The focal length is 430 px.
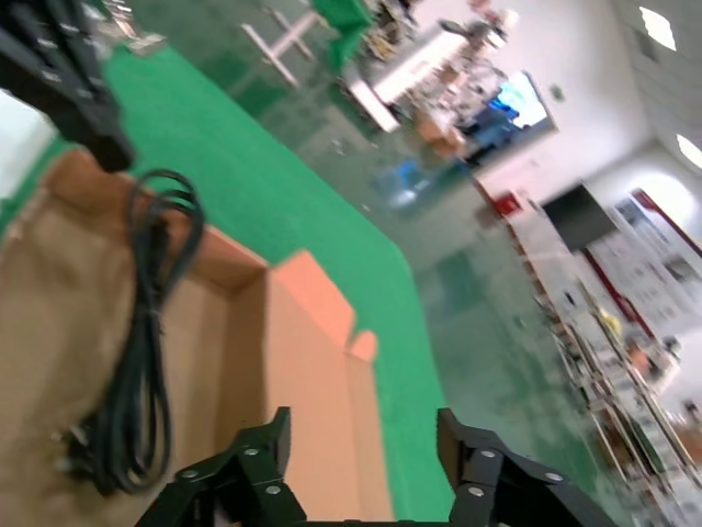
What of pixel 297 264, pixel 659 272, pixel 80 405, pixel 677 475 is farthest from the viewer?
pixel 659 272

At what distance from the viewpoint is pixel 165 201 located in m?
0.343

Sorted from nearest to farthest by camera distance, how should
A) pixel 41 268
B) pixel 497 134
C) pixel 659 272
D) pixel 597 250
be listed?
pixel 41 268 < pixel 659 272 < pixel 597 250 < pixel 497 134

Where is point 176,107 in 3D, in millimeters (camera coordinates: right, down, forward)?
(-215, -192, 518)

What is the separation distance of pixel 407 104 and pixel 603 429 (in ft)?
14.299

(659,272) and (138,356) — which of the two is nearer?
(138,356)

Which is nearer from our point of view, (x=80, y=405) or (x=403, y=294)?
(x=80, y=405)

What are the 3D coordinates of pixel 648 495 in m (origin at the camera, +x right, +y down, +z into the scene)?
(2.505, 1.952, 3.601)

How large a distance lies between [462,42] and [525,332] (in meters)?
2.986

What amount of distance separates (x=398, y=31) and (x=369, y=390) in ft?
15.549

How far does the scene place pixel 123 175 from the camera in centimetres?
31.7

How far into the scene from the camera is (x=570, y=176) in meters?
5.937

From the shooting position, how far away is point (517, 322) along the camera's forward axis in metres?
4.238

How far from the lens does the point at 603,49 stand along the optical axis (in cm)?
511.9

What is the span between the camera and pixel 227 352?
0.371 m

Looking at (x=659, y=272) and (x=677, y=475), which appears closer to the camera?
(x=677, y=475)

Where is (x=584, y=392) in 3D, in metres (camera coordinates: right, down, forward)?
(2.363, 1.301, 4.362)

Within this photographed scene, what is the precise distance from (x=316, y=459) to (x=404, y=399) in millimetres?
231

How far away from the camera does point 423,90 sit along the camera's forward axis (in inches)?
217.75

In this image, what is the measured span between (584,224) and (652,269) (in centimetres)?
94.7

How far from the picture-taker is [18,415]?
23.7 centimetres

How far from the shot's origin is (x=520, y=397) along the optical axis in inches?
127.29

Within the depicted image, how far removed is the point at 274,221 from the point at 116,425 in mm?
350
